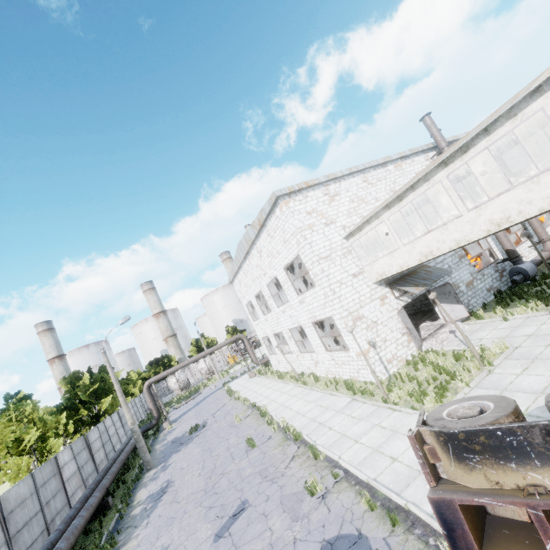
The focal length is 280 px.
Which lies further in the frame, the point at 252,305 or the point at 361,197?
the point at 252,305

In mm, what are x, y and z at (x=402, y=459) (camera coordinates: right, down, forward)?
(3718, 5350, 8040)

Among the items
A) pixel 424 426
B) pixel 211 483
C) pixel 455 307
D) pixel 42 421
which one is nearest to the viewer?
pixel 424 426

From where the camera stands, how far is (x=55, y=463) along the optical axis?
57.6 ft

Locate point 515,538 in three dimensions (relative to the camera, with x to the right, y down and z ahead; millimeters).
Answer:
(2976, 3253, 3418)

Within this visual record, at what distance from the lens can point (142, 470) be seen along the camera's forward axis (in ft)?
62.3

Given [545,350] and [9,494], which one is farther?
[9,494]

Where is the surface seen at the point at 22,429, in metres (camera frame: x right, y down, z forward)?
(-19.04, 11.67, 20.99)

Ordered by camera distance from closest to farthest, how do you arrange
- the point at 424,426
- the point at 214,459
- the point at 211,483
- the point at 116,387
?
the point at 424,426
the point at 211,483
the point at 214,459
the point at 116,387

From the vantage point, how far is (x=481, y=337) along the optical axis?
1315cm

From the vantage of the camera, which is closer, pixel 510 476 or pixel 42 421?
pixel 510 476

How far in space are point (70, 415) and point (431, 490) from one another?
113 feet

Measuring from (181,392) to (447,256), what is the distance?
4851 centimetres

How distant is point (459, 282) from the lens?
1741 centimetres

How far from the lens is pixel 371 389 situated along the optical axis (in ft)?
44.3

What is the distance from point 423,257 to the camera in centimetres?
1199

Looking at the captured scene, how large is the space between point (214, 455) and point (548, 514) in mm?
15728

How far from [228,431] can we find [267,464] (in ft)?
25.0

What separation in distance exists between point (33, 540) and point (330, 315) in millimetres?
18385

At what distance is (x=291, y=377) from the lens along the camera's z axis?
22431 mm

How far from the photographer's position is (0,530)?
39.8 feet

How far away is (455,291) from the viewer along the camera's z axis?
1585 cm

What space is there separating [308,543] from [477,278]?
17.8 meters
